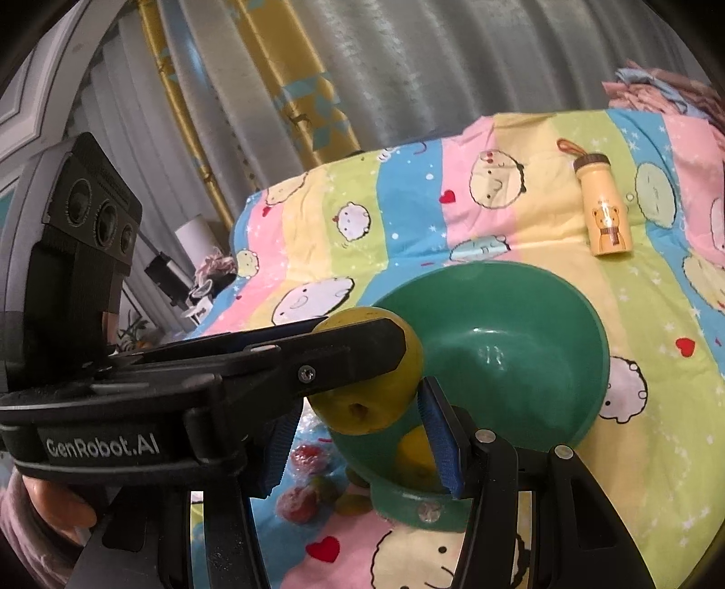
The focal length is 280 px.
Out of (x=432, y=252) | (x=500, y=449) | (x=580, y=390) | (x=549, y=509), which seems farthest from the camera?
(x=432, y=252)

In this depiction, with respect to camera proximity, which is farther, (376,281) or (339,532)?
(376,281)

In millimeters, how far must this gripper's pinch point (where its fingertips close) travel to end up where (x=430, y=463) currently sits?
73

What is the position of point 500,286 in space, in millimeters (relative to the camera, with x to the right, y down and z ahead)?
(131, -22, 237)

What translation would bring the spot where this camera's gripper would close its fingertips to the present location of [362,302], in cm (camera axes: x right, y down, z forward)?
(0.2, -4.8, 30.3)

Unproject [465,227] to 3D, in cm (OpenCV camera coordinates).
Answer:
(17.0, -13.4, 41.9)

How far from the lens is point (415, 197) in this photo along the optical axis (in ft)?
1.458

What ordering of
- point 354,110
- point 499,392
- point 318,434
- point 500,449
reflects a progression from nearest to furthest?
point 500,449 → point 499,392 → point 318,434 → point 354,110

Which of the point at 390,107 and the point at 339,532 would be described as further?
the point at 390,107

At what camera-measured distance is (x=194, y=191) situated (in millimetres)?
1139

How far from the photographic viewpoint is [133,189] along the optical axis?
1201 millimetres

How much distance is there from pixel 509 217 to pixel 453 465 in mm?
407

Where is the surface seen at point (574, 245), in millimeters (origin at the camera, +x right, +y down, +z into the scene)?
(326, -98, 326)

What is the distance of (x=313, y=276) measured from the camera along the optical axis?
596 mm

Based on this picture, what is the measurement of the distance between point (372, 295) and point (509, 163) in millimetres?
307

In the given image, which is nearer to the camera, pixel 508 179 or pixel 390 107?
pixel 508 179

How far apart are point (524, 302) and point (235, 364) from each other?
241 mm

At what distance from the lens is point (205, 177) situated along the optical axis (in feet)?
3.419

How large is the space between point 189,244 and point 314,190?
87.8 centimetres

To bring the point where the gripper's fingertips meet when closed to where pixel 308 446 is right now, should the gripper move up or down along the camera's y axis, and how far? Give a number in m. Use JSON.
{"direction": "down", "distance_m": 0.085}

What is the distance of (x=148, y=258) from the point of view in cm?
154.0

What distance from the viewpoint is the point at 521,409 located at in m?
0.192

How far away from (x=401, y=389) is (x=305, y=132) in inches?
38.41

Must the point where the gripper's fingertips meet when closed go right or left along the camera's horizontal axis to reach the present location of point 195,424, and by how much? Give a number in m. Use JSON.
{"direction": "left", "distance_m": 0.029}

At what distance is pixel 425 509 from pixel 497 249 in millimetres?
418

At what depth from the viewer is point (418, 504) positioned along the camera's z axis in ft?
0.364

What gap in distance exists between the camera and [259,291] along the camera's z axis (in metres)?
0.635
